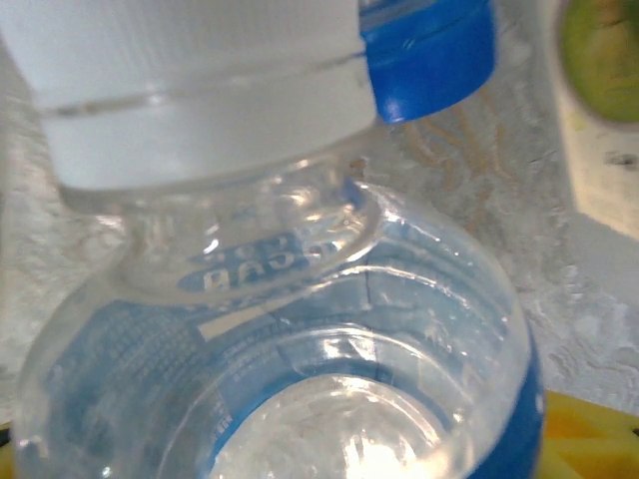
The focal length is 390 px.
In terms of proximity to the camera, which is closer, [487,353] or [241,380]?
[241,380]

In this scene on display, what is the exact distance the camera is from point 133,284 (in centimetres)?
10.2

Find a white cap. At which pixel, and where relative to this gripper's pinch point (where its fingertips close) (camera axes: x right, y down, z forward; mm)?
(199, 90), offset (-29, -69, -5)

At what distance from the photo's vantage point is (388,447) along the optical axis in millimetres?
128

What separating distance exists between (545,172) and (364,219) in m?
0.054

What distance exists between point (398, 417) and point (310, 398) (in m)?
0.031

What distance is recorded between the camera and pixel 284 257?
0.351 feet

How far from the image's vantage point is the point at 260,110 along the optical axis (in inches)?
3.65

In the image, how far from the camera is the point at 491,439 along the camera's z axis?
60 millimetres

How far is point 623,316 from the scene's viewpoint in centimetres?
14.2

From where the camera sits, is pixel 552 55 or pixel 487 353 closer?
pixel 552 55

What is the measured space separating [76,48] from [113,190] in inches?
1.22

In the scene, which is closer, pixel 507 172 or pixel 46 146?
pixel 46 146

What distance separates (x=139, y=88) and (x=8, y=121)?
0.027 metres

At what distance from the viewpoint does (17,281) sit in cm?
9.5

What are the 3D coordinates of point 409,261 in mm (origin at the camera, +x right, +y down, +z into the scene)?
(26, 7, 116)

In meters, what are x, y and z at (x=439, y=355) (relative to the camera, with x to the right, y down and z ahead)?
(0.038, 0.037, 0.124)

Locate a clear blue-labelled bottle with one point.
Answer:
(300, 329)

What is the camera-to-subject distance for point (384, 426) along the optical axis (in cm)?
12.6
